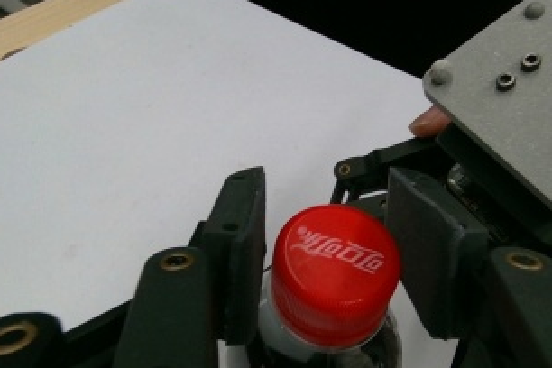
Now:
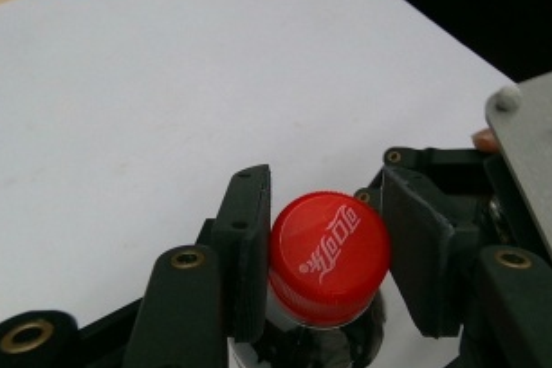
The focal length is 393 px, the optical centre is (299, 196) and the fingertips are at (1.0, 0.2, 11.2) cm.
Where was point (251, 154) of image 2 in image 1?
[202, 203]
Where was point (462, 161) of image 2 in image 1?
[408, 152]
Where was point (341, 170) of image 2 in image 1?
[294, 197]
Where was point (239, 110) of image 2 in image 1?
[179, 164]
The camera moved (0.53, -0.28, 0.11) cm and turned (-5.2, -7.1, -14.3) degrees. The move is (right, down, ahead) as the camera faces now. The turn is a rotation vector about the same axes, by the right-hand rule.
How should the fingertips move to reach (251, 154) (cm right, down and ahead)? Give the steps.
Same point in image 1: (202, 203)
Lens distortion: small
Corrected for the turn = (202, 203) rotated by (5.2, 7.1, 14.3) degrees = (257, 150)
Shift in x = 257 - 251 = 6 px, too small to triangulate
Depth by eye ≈ 33.3 cm
Right of the camera = (x - centre x) · depth / focal length = (251 - 299) · 33.3 / 393 = -4.1 cm
Down from the camera = (y - centre y) · depth / focal length = (154 - 196) · 33.3 / 393 = -3.6 cm
Offset = (right, down, depth) - fingertips = (-4.1, -3.6, 33.3) - (1.0, 0.2, 11.2) = (-5.1, -3.8, 22.1) cm
Is that point where the fingertips would close? no
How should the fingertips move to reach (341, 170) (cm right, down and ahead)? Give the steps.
Same point in image 1: (294, 197)
Lens distortion: small
Corrected for the turn = (294, 197) rotated by (5.2, 7.1, 14.3) degrees = (347, 166)
Shift in x = 347 - 341 = 6 px, too small to triangulate
Depth by eye ≈ 34.3 cm
Right of the camera = (x - centre x) · depth / focal length = (341 - 299) · 34.3 / 393 = 3.7 cm
Down from the camera = (y - centre y) · depth / focal length = (170 - 196) · 34.3 / 393 = -2.3 cm
Offset = (right, down, depth) - fingertips = (3.7, -2.3, 34.3) - (1.0, 0.2, 11.2) = (2.7, -2.5, 23.1) cm
Is that point where the fingertips would close? no
